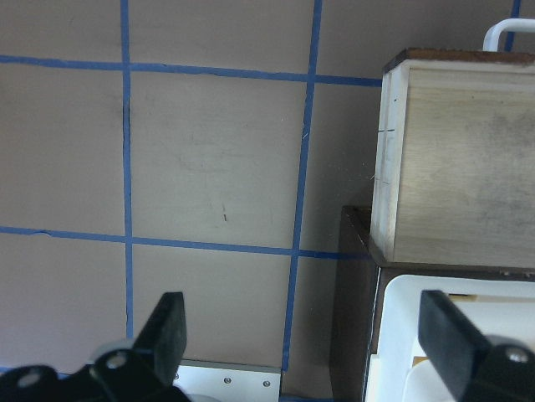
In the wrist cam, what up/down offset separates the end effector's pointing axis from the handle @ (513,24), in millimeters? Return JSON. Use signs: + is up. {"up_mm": 151}
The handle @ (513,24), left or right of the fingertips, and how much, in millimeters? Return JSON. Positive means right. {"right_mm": 193}
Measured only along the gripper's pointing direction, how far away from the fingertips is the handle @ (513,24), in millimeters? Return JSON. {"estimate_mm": 221}
